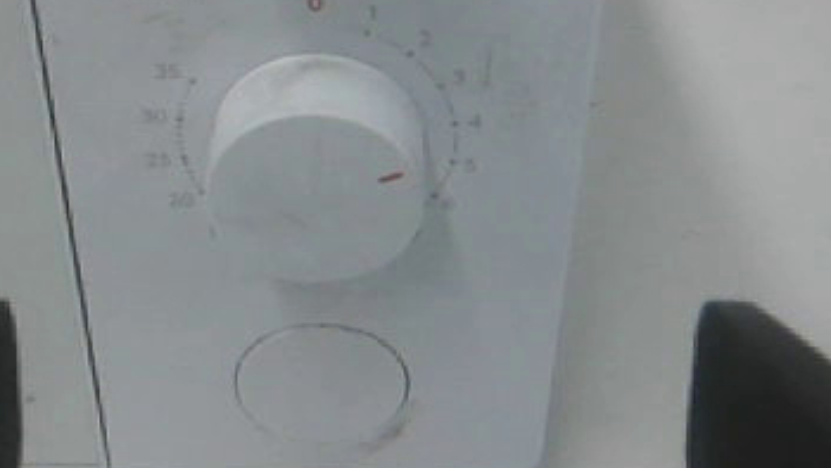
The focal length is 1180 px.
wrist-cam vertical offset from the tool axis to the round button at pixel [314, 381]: 0.08 metres down.
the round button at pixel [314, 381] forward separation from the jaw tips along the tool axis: 0.11 metres.
